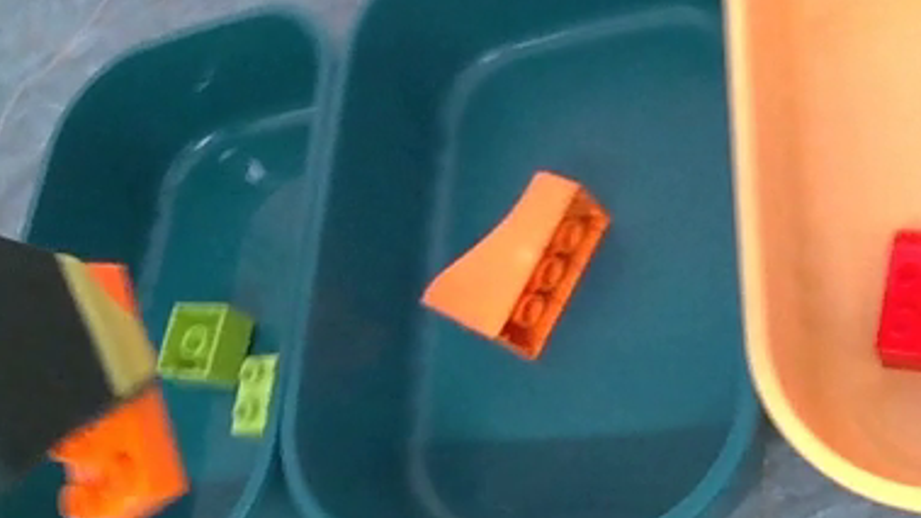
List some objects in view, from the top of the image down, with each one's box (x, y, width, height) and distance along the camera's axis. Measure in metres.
- green toy brick: [156, 302, 97, 85], 0.412 m
- green toy brick: [231, 353, 46, 85], 0.392 m

